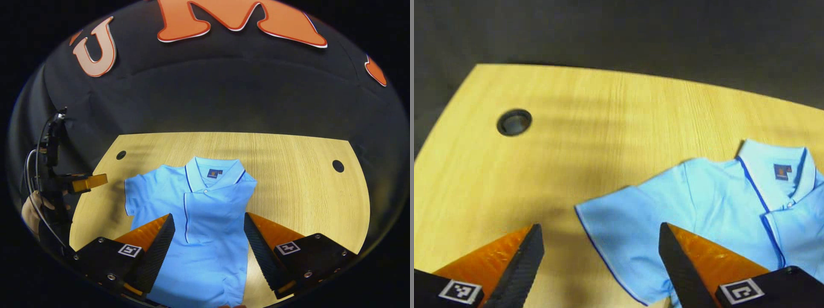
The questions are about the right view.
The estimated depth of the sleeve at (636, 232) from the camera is 26.0 cm.
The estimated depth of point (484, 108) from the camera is 34.2 cm.
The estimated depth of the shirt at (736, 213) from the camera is 27.8 cm.
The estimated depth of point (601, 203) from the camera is 27.6 cm.
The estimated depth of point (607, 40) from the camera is 33.1 cm.
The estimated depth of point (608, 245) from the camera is 24.8 cm.
